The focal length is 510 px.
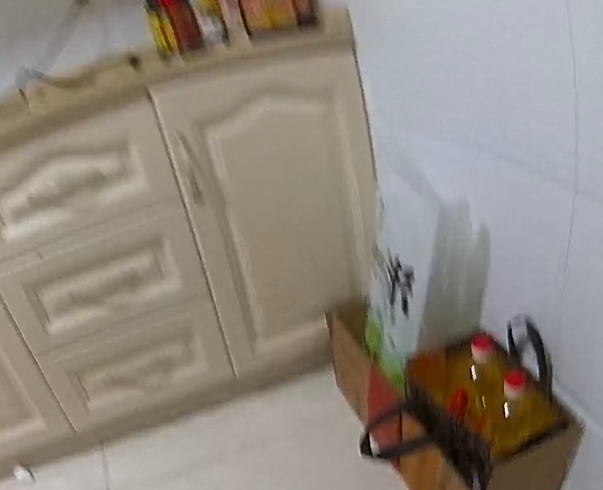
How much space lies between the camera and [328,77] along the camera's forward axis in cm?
97.0

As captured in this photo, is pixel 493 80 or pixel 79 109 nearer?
pixel 493 80

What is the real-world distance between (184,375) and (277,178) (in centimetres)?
47.6

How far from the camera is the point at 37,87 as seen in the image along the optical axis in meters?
1.202

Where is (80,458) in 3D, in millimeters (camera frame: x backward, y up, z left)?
(-1064, -503, 522)

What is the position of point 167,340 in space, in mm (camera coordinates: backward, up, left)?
(-1041, -200, 282)

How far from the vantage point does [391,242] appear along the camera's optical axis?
85.2 cm

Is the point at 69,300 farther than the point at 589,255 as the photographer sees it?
Yes

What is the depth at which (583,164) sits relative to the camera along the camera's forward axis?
554 mm

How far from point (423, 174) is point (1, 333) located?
0.863 m

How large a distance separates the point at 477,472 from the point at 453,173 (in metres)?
0.461

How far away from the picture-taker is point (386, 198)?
33.78 inches

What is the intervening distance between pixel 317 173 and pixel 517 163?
45.4cm

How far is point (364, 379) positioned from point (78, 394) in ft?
2.015

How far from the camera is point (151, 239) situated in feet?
3.112

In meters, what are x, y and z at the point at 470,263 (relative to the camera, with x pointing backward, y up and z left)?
(-0.796, -0.018, -0.272)

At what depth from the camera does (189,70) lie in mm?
864

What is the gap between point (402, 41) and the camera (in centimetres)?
81.4

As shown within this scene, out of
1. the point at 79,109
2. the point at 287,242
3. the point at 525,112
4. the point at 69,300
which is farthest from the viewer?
the point at 287,242

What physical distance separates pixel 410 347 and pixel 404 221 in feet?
0.691

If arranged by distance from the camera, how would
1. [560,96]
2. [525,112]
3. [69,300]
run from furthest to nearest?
[69,300]
[525,112]
[560,96]

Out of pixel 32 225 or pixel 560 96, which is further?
pixel 32 225

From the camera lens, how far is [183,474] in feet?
3.266
